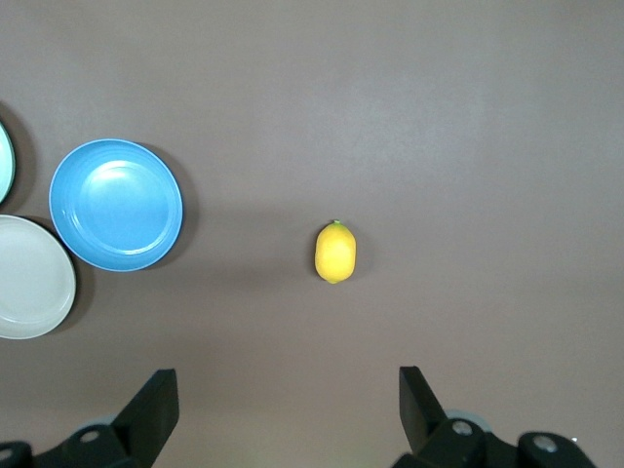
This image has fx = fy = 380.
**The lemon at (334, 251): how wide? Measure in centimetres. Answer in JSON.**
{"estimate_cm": 5.7}

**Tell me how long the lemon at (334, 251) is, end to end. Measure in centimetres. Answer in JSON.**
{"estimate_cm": 9.0}

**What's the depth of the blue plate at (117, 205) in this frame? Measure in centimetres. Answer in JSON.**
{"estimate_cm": 57.5}

